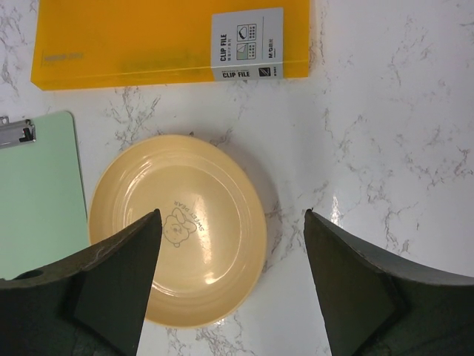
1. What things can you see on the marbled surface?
There is a cream-coloured plate, a pale green clipboard and a yellow-orange clip file.
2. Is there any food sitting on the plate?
No, the plate is empty.
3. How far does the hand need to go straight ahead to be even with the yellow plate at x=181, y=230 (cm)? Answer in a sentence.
The along-axis distance from the fingertips to the yellow plate at x=181, y=230 works out to 8 cm.
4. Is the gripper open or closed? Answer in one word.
Open
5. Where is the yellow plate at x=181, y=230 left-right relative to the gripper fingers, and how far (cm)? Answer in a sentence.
Relative to the jaws, the side-to-side position of the yellow plate at x=181, y=230 is 6 cm left.
